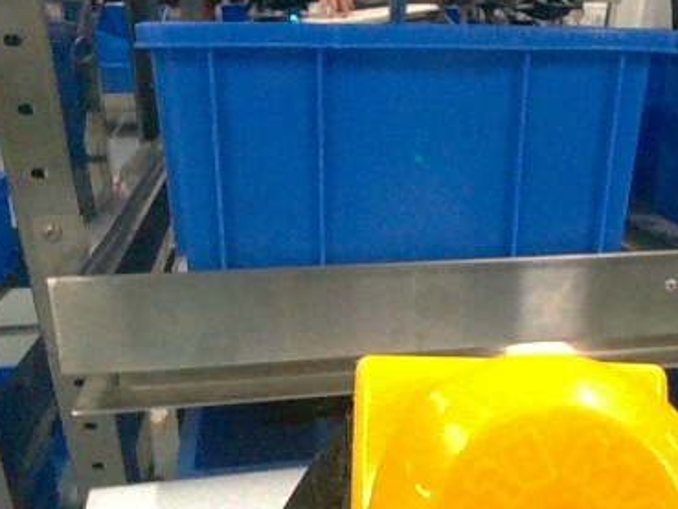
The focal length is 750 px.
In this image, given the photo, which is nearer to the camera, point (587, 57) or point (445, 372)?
point (445, 372)

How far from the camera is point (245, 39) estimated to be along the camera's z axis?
450 millimetres

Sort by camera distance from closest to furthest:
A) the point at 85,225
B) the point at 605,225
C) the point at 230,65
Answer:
the point at 230,65
the point at 605,225
the point at 85,225

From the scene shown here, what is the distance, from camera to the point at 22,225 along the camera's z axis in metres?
0.584

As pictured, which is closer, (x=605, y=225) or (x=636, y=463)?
(x=636, y=463)

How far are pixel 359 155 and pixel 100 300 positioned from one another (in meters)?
0.189

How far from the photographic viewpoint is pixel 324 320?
0.507 metres

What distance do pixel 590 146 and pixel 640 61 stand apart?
63mm

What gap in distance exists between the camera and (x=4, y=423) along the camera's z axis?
0.668 metres

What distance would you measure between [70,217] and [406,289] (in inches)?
10.52

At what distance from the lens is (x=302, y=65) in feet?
1.502

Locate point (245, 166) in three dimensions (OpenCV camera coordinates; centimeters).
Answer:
(-5.8, -5.5, 47.4)

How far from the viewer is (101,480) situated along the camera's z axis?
70.2cm

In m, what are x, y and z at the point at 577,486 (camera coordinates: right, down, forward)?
(0.020, 0.020, 0.061)

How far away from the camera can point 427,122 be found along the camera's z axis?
477 millimetres

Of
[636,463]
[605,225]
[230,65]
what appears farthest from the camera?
[605,225]

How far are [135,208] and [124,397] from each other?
21.0cm

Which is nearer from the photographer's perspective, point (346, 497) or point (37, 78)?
point (346, 497)

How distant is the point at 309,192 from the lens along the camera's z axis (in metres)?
0.484

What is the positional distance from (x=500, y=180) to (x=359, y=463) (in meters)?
0.441

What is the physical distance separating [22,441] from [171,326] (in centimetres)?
30.9

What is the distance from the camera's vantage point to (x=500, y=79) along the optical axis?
47.3 cm

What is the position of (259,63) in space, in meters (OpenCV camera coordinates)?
(-0.046, -0.114, 0.455)
